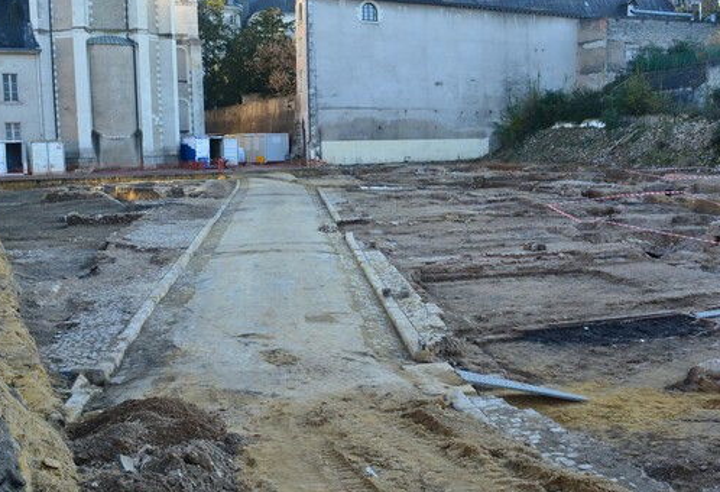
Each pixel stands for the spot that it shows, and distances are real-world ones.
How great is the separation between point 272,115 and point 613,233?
3988 centimetres

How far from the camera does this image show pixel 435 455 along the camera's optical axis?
612 cm

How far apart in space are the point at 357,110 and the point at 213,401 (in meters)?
41.7

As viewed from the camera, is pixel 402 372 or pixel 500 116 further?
pixel 500 116

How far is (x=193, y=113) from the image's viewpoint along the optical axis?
1988 inches

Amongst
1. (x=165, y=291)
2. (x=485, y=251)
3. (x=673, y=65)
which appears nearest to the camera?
(x=165, y=291)

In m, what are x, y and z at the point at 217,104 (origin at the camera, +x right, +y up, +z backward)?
(-9.84, 9.76, -61.41)

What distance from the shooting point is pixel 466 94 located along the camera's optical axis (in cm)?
5113

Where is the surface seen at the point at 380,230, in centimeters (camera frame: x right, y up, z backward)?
(47, 34, -1946)

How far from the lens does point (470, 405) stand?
719 centimetres

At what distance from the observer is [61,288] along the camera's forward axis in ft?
43.3

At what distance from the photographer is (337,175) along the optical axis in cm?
4039

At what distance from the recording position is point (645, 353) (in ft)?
30.8

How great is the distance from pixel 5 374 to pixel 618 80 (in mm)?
47088

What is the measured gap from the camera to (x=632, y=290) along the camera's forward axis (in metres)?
12.5

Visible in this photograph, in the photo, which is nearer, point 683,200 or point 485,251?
point 485,251

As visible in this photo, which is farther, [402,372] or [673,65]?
[673,65]

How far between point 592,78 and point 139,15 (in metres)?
26.5

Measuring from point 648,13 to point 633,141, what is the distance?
764 inches

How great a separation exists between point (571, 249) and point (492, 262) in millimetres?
1859

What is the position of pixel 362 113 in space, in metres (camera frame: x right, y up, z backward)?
(0.13, 7.27, -48.43)

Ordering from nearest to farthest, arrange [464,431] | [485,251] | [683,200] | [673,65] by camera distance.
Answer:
1. [464,431]
2. [485,251]
3. [683,200]
4. [673,65]

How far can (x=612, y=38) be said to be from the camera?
5190 centimetres
